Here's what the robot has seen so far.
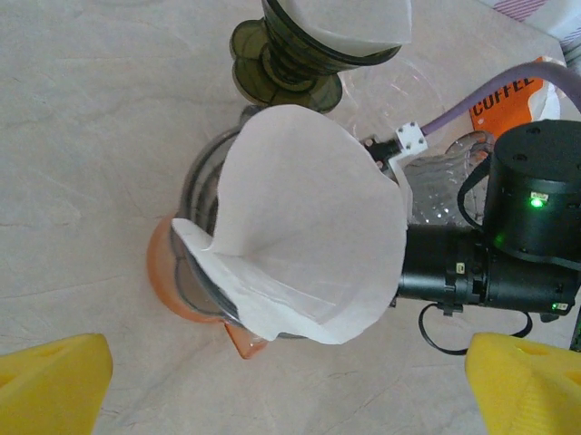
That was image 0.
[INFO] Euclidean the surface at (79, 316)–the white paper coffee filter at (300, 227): 200 mm
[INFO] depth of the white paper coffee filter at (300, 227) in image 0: 160 mm
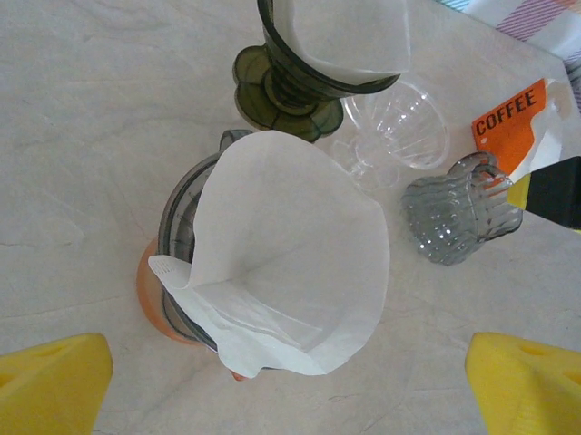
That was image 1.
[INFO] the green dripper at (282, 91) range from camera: 256 mm
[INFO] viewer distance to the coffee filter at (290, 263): 204 mm
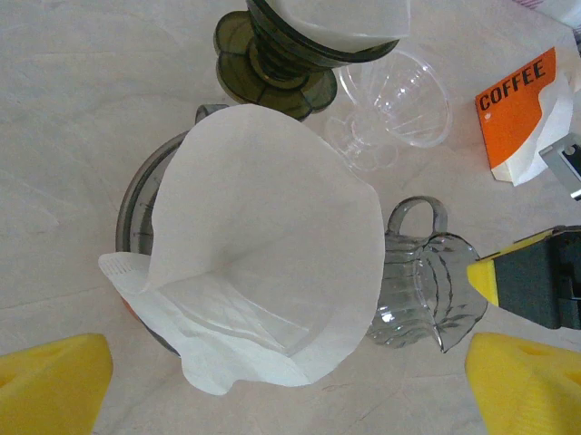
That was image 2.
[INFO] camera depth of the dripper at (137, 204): 130 mm
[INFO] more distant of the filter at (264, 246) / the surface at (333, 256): the filter at (264, 246)
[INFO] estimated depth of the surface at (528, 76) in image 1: 666 mm
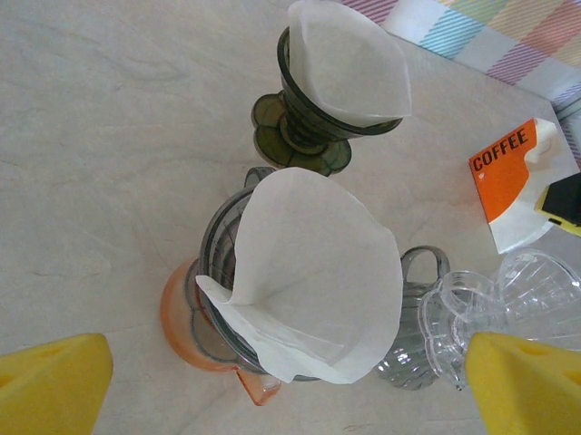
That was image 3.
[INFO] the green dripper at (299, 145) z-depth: 305 mm
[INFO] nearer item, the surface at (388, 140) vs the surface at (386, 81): the surface at (386, 81)
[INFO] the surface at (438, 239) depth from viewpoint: 474 mm
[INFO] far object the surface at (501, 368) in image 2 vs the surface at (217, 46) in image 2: the surface at (217, 46) in image 2
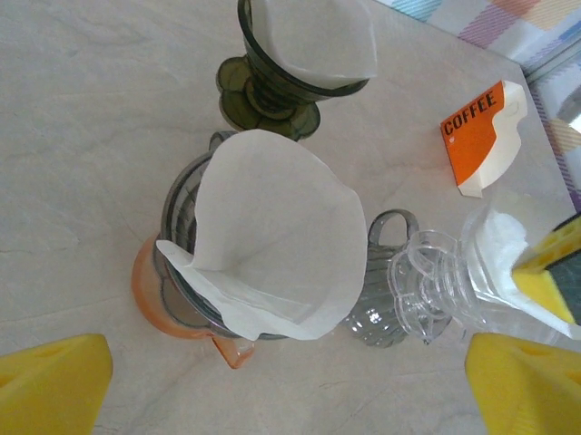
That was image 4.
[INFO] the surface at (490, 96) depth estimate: 498 mm
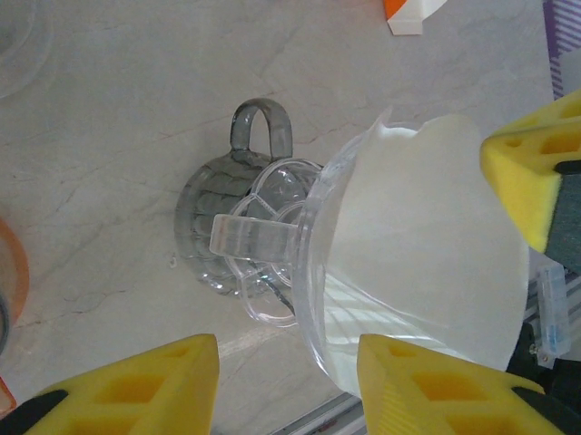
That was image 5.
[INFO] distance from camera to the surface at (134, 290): 247 mm
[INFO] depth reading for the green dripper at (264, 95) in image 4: 275 mm
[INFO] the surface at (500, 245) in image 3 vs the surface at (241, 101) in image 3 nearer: the surface at (241, 101) in image 3
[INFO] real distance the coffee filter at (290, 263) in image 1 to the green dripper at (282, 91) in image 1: 129 mm
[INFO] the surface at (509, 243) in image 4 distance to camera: 226 mm
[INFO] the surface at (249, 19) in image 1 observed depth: 427 mm
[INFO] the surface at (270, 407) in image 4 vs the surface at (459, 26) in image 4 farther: the surface at (459, 26) in image 4
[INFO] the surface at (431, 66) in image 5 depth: 398 mm
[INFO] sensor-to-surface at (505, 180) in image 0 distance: 183 mm
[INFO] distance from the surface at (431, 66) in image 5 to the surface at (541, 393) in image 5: 410 mm
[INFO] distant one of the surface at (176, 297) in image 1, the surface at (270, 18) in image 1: the surface at (270, 18) in image 1
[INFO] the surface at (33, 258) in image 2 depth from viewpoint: 251 mm
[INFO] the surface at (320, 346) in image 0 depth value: 331 mm
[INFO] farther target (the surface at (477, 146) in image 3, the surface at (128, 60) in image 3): the surface at (477, 146) in image 3
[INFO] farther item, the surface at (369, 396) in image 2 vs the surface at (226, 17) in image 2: the surface at (369, 396) in image 2
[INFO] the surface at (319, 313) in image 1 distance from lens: 175 mm
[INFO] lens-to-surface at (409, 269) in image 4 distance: 295 mm
